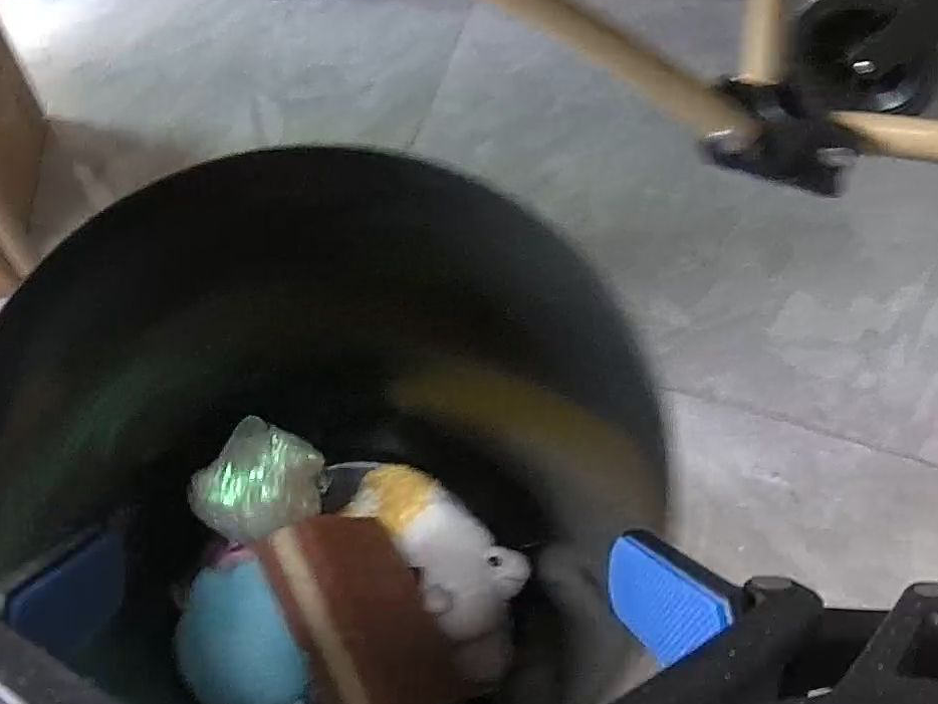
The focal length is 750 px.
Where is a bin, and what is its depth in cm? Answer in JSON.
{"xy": [306, 288], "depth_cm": 31.0}
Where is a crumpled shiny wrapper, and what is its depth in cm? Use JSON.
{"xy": [255, 474], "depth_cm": 35.2}
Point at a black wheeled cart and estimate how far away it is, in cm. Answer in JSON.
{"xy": [867, 24], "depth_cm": 53.7}
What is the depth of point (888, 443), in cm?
47.1
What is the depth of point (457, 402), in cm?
36.2
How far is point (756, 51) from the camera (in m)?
0.21
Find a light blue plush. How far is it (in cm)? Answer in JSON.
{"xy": [241, 650], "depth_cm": 32.5}
